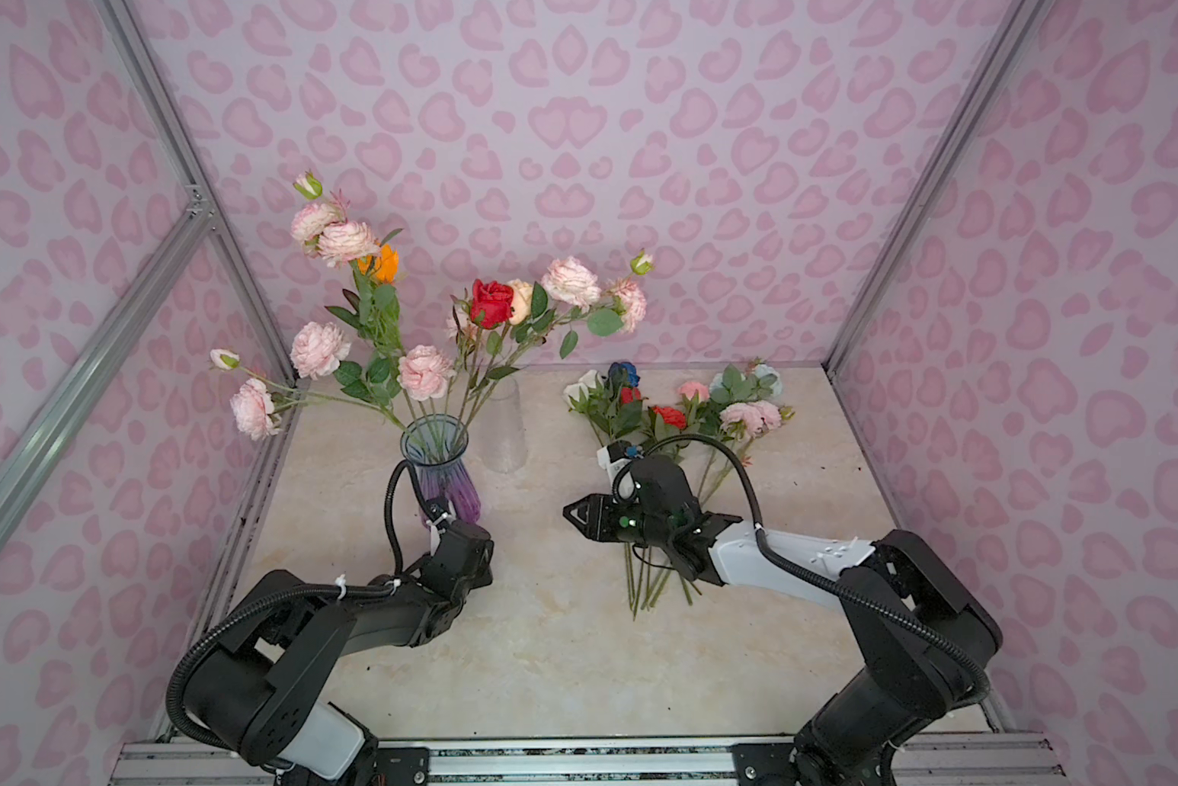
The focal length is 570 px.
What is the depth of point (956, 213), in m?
0.920
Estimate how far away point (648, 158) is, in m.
0.936
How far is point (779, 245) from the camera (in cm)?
105.4
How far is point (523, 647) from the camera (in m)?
0.862
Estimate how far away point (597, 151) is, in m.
0.923
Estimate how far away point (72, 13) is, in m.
0.703
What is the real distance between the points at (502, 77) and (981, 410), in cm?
89.7
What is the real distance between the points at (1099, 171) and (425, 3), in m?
0.884
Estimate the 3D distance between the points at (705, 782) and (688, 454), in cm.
53.6
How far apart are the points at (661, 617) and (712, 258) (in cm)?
65.2
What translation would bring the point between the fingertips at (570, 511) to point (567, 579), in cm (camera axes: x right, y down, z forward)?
-0.3, 11.6, 3.2
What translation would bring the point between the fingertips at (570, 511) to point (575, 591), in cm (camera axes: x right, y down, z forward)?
1.0, 13.4, 2.1
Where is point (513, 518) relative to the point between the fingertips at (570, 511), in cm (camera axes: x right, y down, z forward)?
-9.4, 3.0, 10.7
